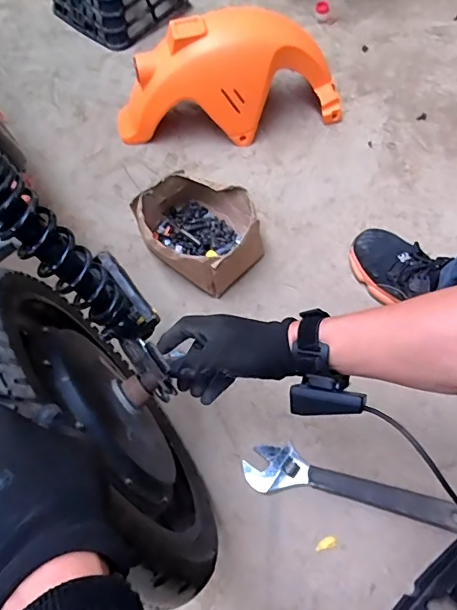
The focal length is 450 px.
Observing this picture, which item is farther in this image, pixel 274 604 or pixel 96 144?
pixel 96 144

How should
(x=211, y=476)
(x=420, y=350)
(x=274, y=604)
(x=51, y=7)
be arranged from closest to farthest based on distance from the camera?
(x=420, y=350), (x=274, y=604), (x=211, y=476), (x=51, y=7)

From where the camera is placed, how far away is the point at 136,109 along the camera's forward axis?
924 mm

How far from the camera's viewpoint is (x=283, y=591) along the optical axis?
0.571 m

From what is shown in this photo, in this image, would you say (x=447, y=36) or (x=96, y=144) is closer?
(x=96, y=144)

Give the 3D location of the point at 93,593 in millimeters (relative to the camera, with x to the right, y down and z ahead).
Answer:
(-56, 120, 189)

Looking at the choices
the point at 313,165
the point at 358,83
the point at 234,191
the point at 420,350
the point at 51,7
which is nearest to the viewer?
the point at 420,350

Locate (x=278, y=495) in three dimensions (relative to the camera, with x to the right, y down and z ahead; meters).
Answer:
(0.068, 0.258, 0.616)

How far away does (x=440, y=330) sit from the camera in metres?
0.335

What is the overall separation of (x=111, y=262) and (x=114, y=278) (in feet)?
0.071

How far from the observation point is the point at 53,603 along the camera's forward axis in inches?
7.16

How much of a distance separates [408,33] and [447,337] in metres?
1.043

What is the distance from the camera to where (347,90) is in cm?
100.0

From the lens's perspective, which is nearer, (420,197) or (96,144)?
(420,197)

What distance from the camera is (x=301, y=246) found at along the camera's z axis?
0.819m

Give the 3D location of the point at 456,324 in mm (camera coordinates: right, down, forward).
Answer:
(165, 14, 328)

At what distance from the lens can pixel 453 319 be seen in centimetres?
32.9

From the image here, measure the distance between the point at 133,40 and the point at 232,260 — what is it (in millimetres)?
775

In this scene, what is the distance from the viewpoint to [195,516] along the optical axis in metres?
0.503

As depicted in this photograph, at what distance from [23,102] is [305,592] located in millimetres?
1114

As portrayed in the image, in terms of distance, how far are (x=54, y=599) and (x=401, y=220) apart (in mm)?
802

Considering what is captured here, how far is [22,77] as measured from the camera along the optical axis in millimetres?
1116

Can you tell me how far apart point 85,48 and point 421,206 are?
908 mm
